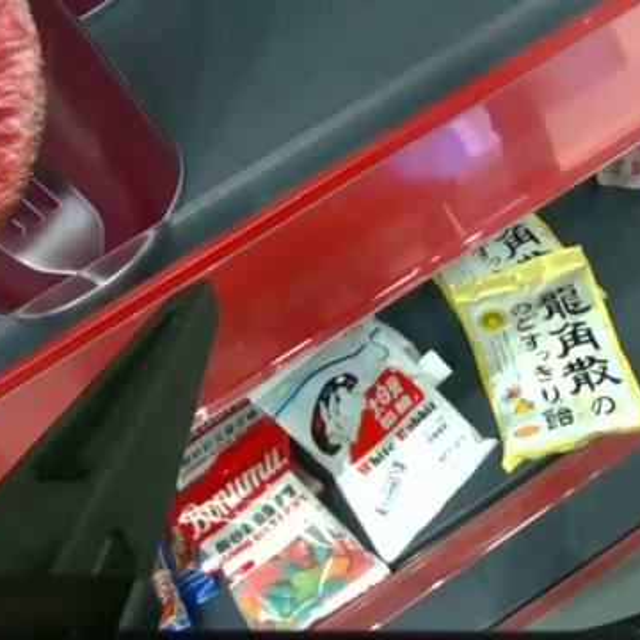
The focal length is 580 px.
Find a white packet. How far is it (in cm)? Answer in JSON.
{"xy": [358, 406], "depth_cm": 51.2}
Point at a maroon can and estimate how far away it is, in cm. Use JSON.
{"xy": [102, 180], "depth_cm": 12.7}
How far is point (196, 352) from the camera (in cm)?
11.2
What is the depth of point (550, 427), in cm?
48.6
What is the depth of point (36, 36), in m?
0.105
